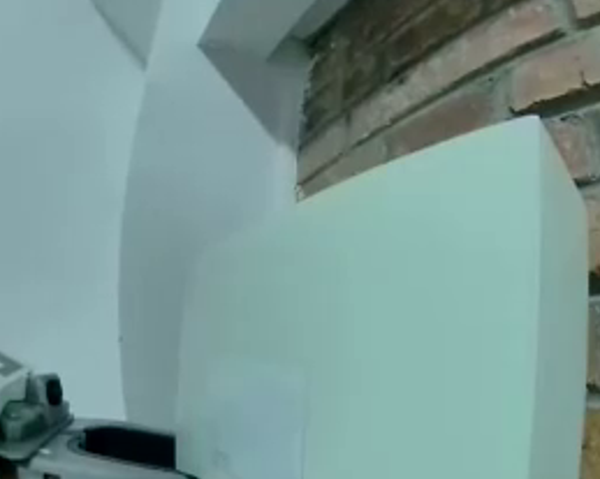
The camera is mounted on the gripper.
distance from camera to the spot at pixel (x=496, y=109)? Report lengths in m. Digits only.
0.23
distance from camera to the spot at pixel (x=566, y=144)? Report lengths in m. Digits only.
0.17
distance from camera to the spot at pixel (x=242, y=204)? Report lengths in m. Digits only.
0.46
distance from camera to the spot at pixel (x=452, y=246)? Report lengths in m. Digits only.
0.08
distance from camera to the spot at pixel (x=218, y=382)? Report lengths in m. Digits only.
0.14
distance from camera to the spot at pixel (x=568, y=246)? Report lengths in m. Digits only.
0.07
